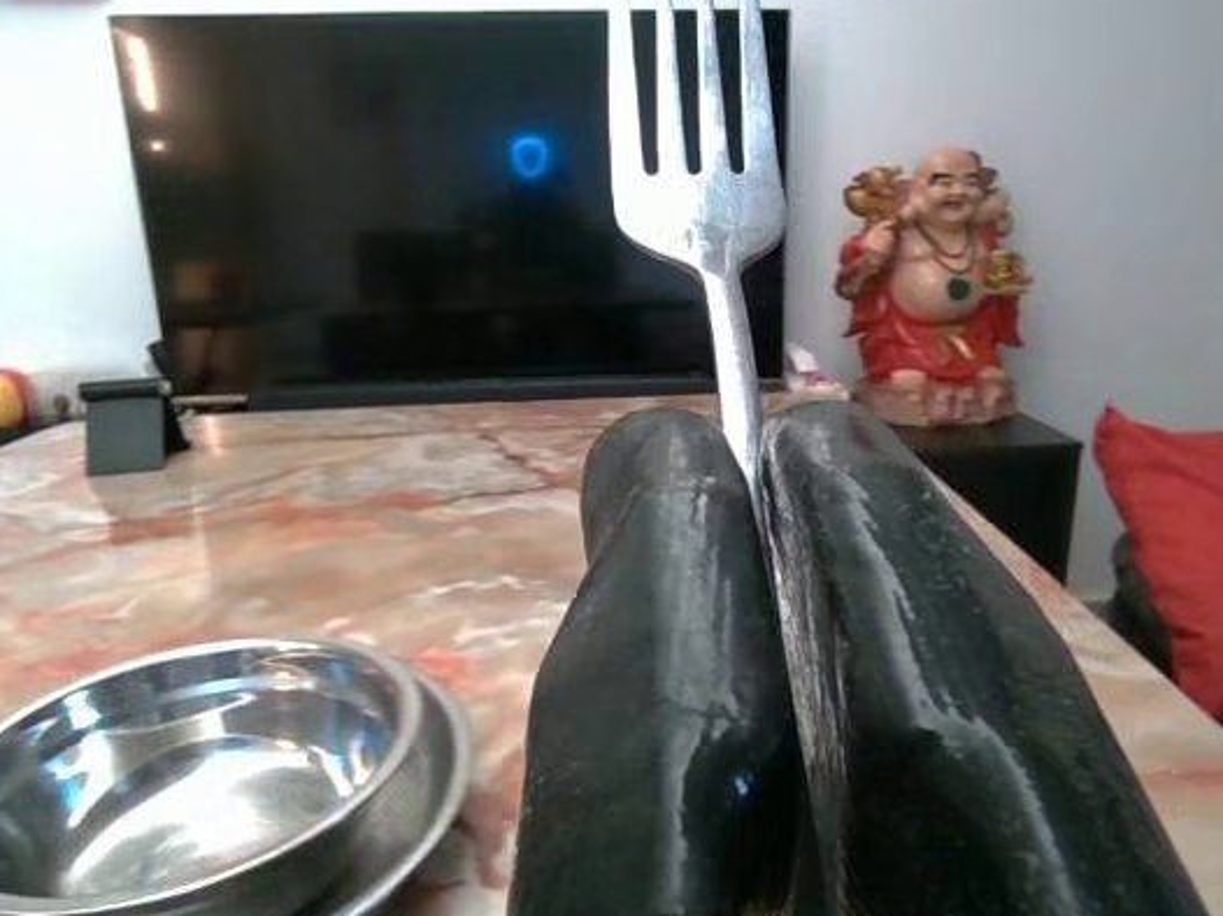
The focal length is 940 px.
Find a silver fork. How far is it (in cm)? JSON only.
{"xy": [710, 219], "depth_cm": 11.6}
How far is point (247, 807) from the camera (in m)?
0.320
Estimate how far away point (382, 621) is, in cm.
50.1
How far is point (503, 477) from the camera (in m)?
0.758
